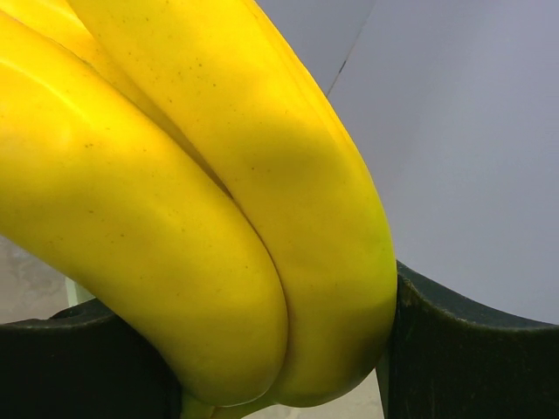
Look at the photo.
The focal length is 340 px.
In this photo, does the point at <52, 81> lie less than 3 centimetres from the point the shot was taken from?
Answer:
No.
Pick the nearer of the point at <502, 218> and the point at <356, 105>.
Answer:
The point at <502, 218>.
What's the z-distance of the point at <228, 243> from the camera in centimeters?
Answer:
7.2 centimetres.
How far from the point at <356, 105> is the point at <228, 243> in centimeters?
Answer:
71.4 centimetres.
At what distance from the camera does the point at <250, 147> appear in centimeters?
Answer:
7.0 centimetres.
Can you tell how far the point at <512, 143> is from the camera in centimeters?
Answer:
46.4 centimetres.
